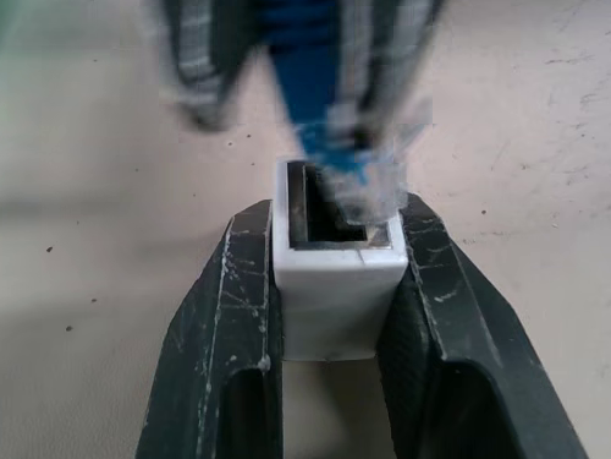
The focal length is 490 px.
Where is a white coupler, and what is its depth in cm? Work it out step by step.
Pixel: (336, 294)
Endpoints: (273, 260), (407, 260)
Size in pixels = 407 - 273 = 134 px
Actual size: about 1.9 cm
Distance = focal length * actual size / size in pixels = 490 * 1.9 / 134 = 6.9 cm
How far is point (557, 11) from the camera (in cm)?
14.3
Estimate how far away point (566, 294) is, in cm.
9.3
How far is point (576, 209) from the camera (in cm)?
10.5
